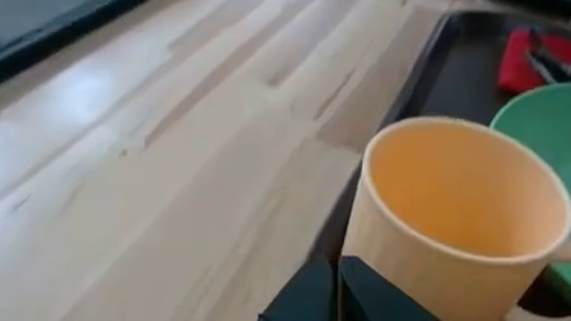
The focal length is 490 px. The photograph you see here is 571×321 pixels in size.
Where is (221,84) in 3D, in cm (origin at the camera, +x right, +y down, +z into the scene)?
(-5.3, -6.2, 41.5)

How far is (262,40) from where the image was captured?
0.479m

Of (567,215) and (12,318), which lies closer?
(567,215)

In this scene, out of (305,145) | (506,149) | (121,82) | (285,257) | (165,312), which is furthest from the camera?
(121,82)

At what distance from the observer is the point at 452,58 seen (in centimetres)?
47.6

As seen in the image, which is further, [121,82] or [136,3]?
[136,3]

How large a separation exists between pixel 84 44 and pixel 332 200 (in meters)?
0.274

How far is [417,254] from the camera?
0.600 feet

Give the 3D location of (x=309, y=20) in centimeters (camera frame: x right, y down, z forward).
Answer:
(2.5, -14.3, 51.9)

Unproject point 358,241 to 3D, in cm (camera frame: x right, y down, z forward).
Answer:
(3.2, 3.5, 21.2)

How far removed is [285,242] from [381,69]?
229 millimetres

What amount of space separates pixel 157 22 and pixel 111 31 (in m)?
0.045

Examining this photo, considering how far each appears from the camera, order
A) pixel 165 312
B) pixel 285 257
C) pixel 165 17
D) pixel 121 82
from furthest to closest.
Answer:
pixel 165 17, pixel 121 82, pixel 285 257, pixel 165 312

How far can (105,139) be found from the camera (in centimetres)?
35.0

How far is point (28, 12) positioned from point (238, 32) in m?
2.218

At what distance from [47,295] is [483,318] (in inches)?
8.36

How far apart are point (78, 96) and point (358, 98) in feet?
0.730

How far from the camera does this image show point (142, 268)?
269 millimetres

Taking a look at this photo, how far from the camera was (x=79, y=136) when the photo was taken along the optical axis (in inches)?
13.81

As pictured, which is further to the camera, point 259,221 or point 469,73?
point 469,73

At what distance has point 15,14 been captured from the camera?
7.531 ft

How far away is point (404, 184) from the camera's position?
0.239m

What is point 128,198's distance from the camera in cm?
30.9
